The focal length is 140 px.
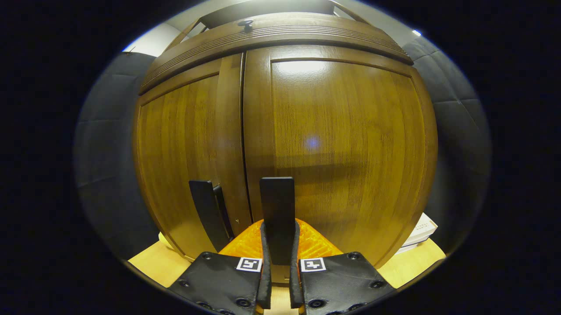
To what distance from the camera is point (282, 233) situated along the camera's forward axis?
118 mm

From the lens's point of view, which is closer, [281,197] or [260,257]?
[260,257]

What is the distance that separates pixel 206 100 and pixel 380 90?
206mm

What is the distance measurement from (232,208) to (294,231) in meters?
0.08

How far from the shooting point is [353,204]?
0.14 metres

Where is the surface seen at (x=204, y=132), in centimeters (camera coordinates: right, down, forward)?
(-9.0, -3.8, 14.4)

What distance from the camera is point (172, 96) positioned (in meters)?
0.14

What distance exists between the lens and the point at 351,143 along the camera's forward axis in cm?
13.0

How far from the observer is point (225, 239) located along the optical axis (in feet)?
0.41

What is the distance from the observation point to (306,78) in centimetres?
12.3

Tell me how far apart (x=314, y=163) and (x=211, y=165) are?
4.50 inches

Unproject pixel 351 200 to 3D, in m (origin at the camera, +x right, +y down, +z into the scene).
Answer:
(0.081, 0.052, 0.143)

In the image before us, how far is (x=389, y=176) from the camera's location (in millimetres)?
131

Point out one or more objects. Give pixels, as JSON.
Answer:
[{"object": "white box", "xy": [420, 232]}]

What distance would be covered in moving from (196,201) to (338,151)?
156mm

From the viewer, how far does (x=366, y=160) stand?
0.13 m
